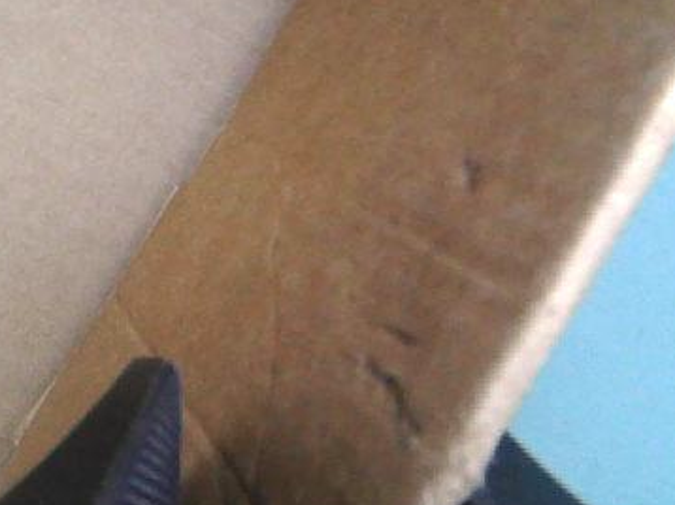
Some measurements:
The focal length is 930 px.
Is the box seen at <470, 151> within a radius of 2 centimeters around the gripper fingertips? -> No
